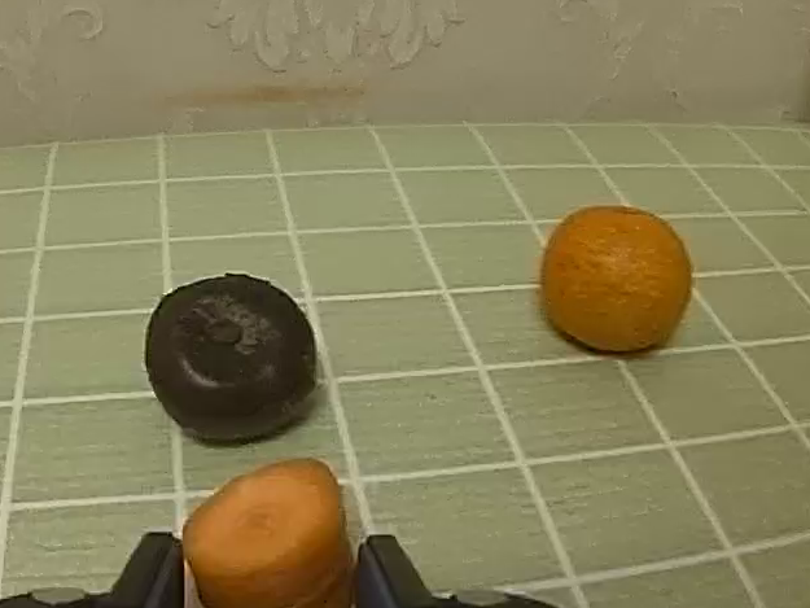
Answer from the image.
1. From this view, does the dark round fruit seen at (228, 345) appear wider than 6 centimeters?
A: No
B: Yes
A
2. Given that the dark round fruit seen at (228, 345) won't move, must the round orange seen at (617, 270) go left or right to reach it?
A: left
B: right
A
